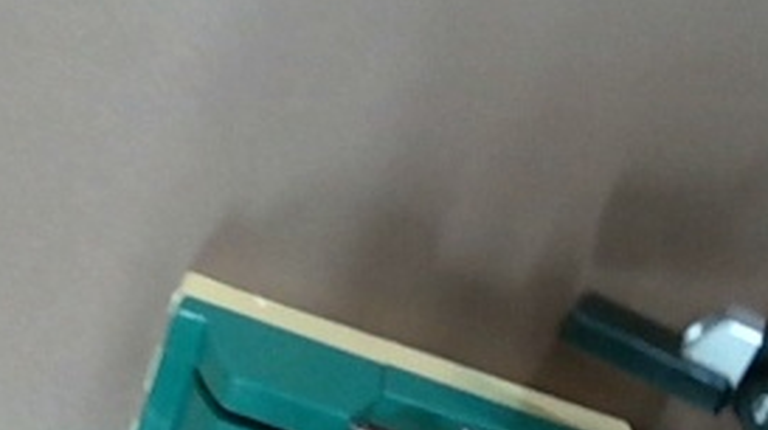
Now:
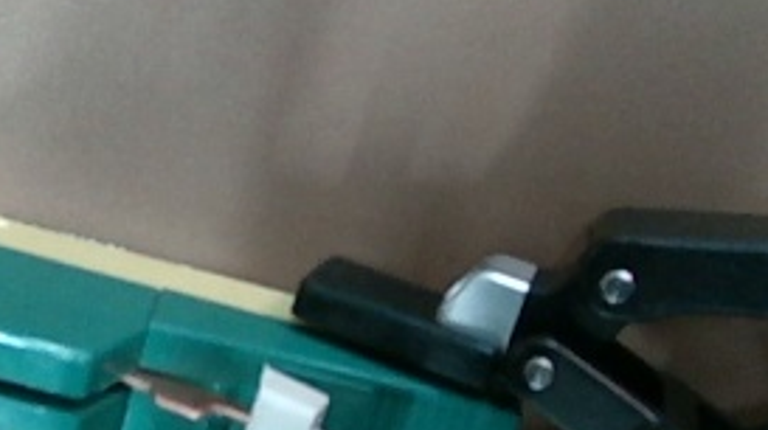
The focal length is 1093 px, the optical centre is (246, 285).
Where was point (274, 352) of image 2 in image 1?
[471, 420]
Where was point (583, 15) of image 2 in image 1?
[720, 179]
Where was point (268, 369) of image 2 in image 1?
out of view
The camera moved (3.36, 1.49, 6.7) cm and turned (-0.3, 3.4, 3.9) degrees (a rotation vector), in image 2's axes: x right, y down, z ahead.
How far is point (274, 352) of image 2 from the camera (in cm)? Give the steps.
Same point in image 1: (471, 420)
Lens distortion: small
Corrected for the turn = (471, 420) rotated by (0.3, -3.4, -3.9) degrees = (412, 400)
Parallax in x = 412 - 274 = 138 px
Pixels from centre = 412 - 246 = 166 px
Depth = (focal length * move right - pixels from centre * move ahead) / parallax = (1093 * 3.36 - 166 * 6.7) / 138 = (3672.48 - 1112.2) / 138 = 2560.28 / 138 = 18.6 cm
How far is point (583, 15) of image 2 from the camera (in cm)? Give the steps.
Same point in image 1: (720, 179)
Lens distortion: small
Corrected for the turn = (720, 179) rotated by (0.3, -3.4, -3.9) degrees = (637, 147)
Parallax in y = 147 - 15 = 132 px
Pixels from centre = 147 - 285 = -138 px
Depth = (focal length * move down - pixels from centre * move ahead) / parallax = (1093 * 1.49 - (-138) * 6.7) / 132 = (1628.57 - (-924.6)) / 132 = 2553.17 / 132 = 19.3 cm
